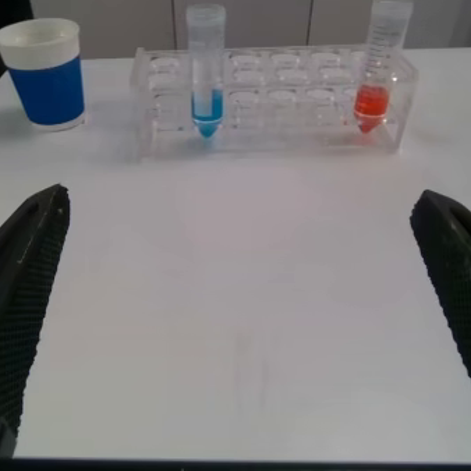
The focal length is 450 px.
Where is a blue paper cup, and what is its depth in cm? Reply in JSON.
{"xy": [53, 80], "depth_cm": 42.1}
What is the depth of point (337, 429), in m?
0.224
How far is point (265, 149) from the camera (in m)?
0.418
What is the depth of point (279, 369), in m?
0.250
